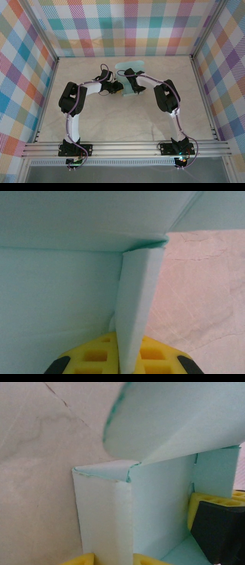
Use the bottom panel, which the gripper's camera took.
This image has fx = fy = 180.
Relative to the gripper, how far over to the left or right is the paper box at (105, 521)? 3 mm to the left
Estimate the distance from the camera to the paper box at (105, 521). 79 mm
